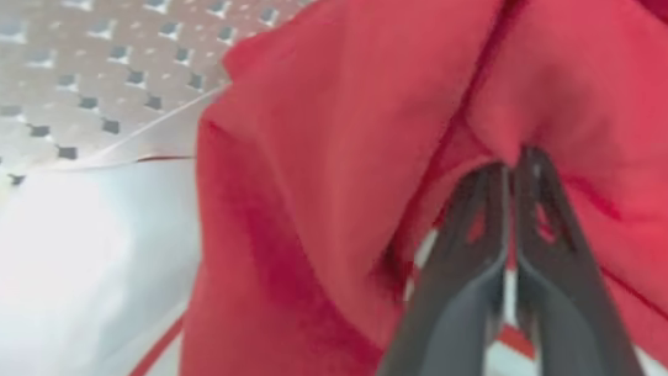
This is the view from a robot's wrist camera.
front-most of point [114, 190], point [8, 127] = point [8, 127]
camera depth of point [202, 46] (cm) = 15.5
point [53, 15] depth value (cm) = 11.3
